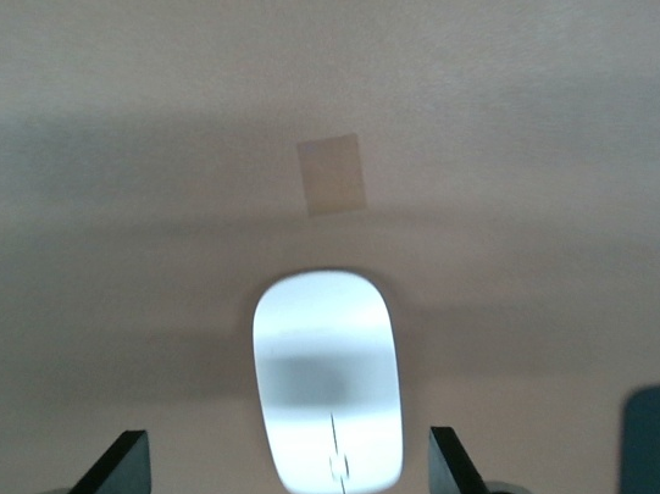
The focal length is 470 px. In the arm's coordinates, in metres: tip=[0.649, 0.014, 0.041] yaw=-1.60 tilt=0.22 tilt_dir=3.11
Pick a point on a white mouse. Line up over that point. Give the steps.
White mouse: at (323, 345)
Going straight down, the gripper lands at: (297, 370)
Offset right in the image ~ 0.012 m
Offset up in the image ~ 0.011 m
Image right, in the arm's axes = (cos(yaw), sin(yaw)) = (cos(-1.60), sin(-1.60)) = (-0.029, -1.000)
Image up, in the arm's axes = (-sin(yaw), cos(yaw)) = (1.000, -0.029)
Move = offset right * image right + offset up * image up = 0.012 * (-0.029, -1.000) + 0.011 * (1.000, -0.029) = (0.011, -0.012) m
Goal = tip + move = (0.649, 0.014) + (0.011, -0.012) = (0.660, 0.002) m
Distance to move = sqrt(0.011**2 + (-0.012)**2) = 0.016 m
Already lined up (within 0.02 m)? 0.016 < 0.02, so yes
